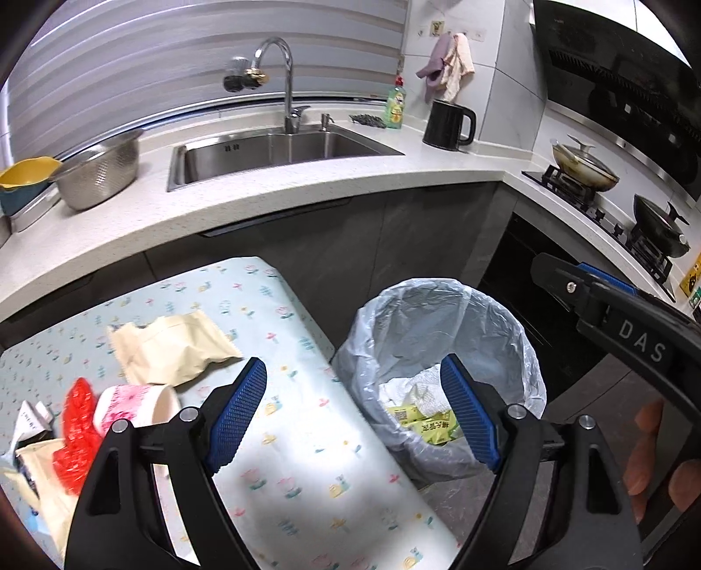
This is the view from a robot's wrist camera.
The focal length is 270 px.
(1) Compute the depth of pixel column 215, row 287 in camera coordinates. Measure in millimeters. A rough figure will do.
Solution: Roughly 330 millimetres.
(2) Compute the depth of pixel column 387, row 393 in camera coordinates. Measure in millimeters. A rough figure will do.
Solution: Roughly 476 millimetres.
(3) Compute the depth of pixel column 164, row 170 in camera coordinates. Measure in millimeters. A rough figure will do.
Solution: Roughly 481 millimetres.
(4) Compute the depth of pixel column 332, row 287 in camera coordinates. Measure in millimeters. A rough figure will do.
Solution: Roughly 677 millimetres.
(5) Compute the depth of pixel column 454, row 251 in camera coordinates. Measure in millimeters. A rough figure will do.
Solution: Roughly 926 millimetres.
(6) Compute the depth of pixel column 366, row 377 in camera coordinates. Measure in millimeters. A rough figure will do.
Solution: Roughly 259 millimetres.
